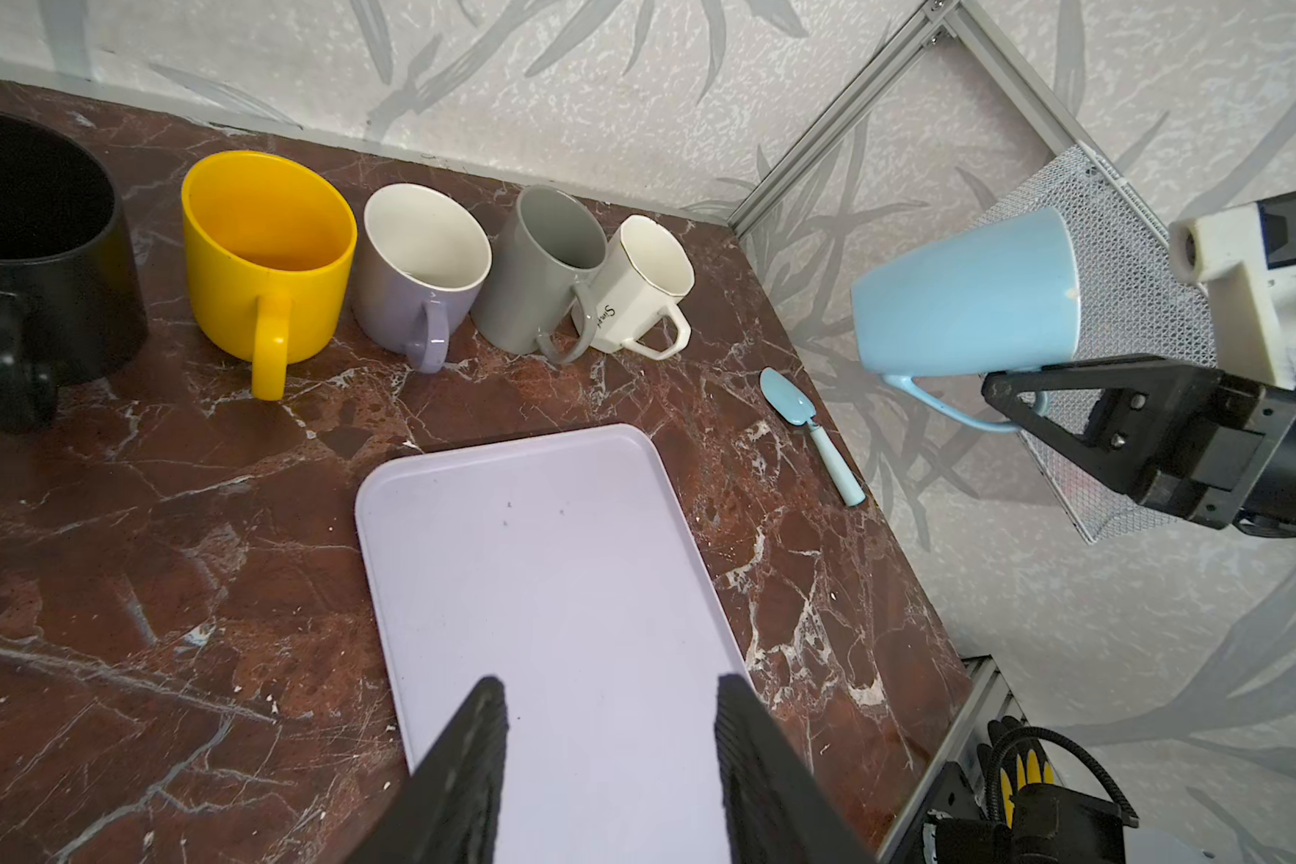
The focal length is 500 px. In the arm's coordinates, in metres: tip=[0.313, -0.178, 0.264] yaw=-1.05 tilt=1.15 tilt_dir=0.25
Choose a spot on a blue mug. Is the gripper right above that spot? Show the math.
Blue mug: pixel (967, 305)
Spot straight below the gripper: (361, 765)
Error right in the image: about 0.216 m
Error up in the image: about 0.195 m
Image right, in the arm's axes = (cos(yaw), sin(yaw)) = (cos(-1.05), sin(-1.05)) = (0.498, -0.867)
Image up, in the arm's axes = (-sin(yaw), cos(yaw)) = (0.867, 0.498)
Move = error right * image right + error up * image up = 0.216 * (0.498, -0.867) + 0.195 * (0.867, 0.498) = (0.277, -0.090) m
Goal = tip + move = (0.313, -0.178) + (0.277, -0.090) = (0.590, -0.268) m
Distance to move = sqrt(0.277^2 + (-0.090)^2) = 0.291 m
Lined up (within 0.02 m)? 0.291 >= 0.02, so no
